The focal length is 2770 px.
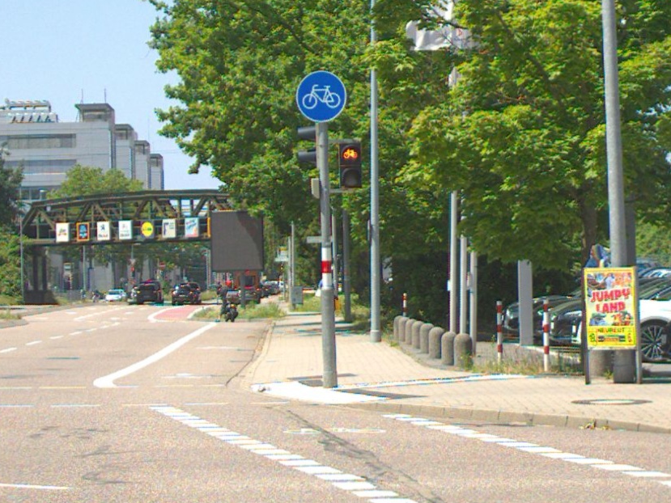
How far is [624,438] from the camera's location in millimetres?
22972

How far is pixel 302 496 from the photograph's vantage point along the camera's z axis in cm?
1690

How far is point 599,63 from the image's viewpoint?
107 feet

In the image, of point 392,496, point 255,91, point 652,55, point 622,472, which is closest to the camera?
point 392,496

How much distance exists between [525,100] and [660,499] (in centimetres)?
1956

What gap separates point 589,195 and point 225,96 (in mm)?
34698

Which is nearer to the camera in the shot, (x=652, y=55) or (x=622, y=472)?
(x=622, y=472)

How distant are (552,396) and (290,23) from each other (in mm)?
38320

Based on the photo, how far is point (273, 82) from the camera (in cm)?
6401

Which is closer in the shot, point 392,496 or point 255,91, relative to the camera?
point 392,496

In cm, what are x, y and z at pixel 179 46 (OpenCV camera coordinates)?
(-445, -581, 7910)

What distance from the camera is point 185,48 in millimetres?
68645

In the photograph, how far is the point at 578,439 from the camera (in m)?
22.7

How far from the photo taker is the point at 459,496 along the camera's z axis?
17.0 m

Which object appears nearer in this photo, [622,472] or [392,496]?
[392,496]

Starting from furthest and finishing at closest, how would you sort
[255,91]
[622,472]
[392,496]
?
1. [255,91]
2. [622,472]
3. [392,496]

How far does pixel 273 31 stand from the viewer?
6612 centimetres

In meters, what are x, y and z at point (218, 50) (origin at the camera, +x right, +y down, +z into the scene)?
(-3.30, -5.68, 78.73)

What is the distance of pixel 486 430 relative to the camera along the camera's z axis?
78.3 feet

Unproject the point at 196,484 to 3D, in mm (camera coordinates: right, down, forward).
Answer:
(-908, 1513, 18069)

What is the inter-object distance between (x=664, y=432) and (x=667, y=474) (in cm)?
543

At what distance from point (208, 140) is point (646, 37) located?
1358 inches

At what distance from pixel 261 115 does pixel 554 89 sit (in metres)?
33.2
